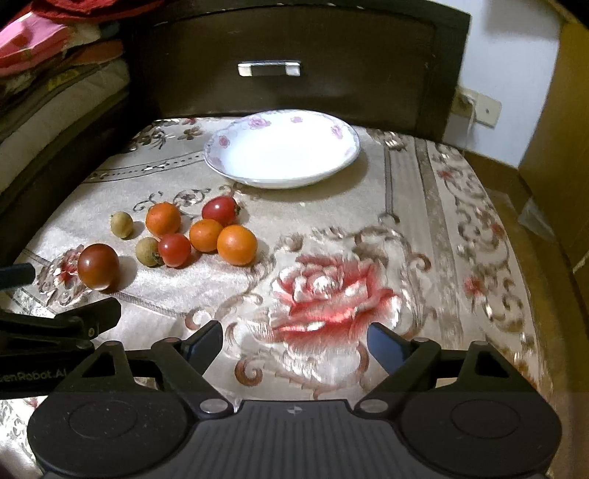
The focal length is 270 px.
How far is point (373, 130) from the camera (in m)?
0.354
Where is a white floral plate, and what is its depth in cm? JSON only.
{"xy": [279, 148], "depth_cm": 32.4}
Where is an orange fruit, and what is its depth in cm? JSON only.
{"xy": [236, 241], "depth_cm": 20.7}
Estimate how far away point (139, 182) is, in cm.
30.3
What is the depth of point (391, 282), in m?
0.204
